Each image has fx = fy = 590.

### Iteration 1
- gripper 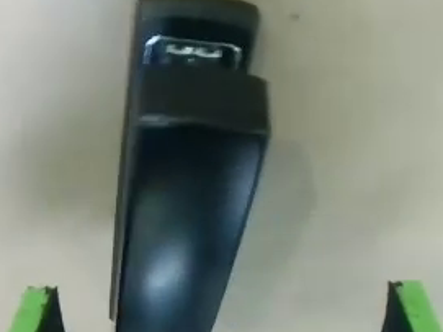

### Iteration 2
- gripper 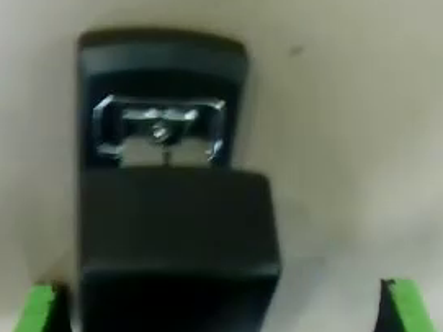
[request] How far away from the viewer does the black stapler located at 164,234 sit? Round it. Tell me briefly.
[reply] 0.08 m, roughly.
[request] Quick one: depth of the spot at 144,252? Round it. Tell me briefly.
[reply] Depth: 0.08 m.
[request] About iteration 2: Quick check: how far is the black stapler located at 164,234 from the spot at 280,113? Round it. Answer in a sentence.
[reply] My estimate is 0.06 m.
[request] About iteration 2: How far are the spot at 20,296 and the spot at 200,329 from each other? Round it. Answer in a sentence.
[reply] I get 0.08 m.
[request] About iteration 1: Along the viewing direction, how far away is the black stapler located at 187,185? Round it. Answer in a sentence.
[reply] The camera is 0.12 m from the black stapler located at 187,185.
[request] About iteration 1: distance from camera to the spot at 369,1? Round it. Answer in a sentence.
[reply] I'd say 0.16 m.
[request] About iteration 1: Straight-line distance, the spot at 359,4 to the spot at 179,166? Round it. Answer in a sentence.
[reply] They're about 0.07 m apart.
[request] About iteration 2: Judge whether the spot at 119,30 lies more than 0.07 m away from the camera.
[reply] Yes.
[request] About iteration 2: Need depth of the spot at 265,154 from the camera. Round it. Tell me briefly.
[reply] Depth: 0.13 m.
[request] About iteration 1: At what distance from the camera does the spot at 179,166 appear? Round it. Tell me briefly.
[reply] 0.12 m from the camera.
